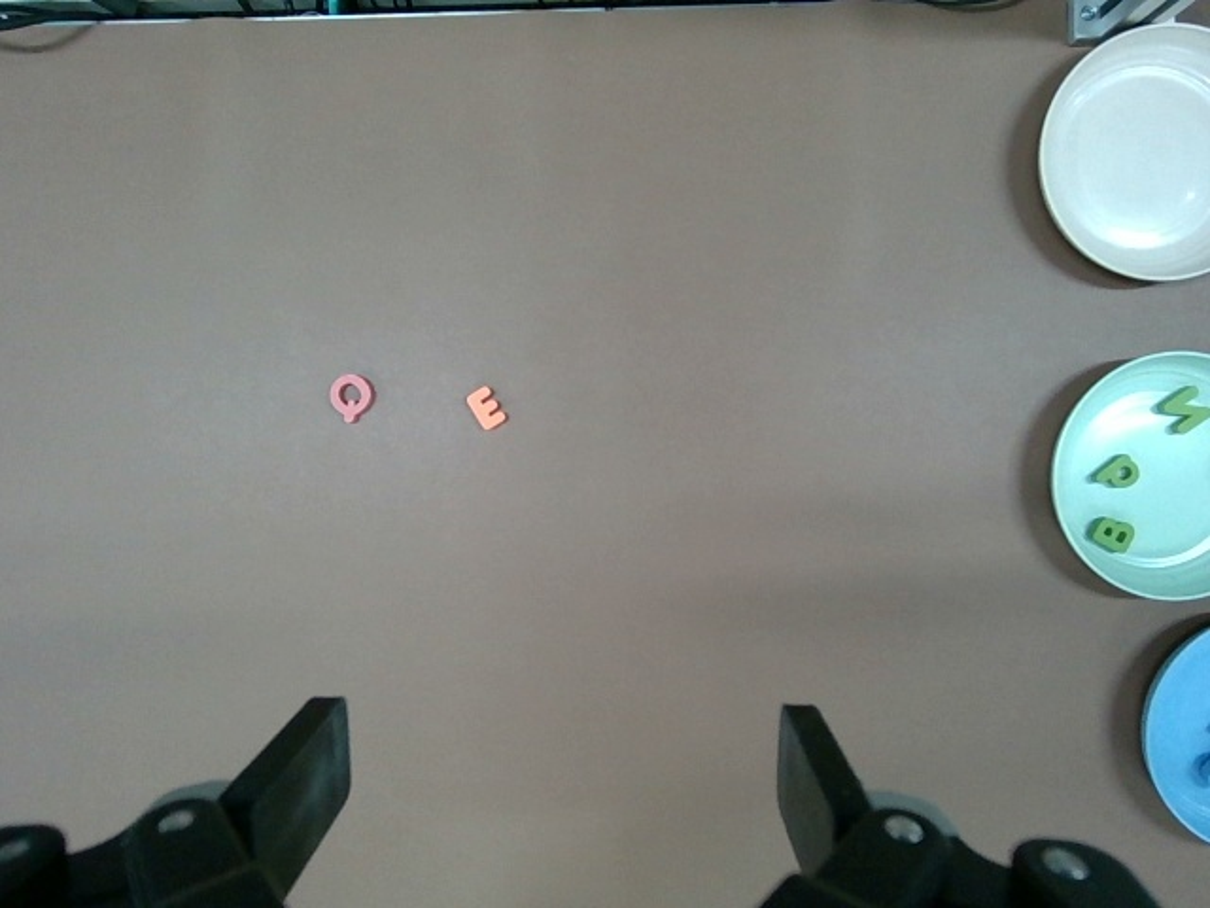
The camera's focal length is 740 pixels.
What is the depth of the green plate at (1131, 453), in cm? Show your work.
Physical span ≈ 18.3 cm
Edge pixels: (1130, 362), (1130, 591)
Apparent span = 591 − 362 = 229 px
Depth = focal length × physical span ÷ apparent span = 740 × 18.3 ÷ 229 = 59.1 cm
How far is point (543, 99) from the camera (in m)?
0.591
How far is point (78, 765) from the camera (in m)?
0.602
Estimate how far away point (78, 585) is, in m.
0.598
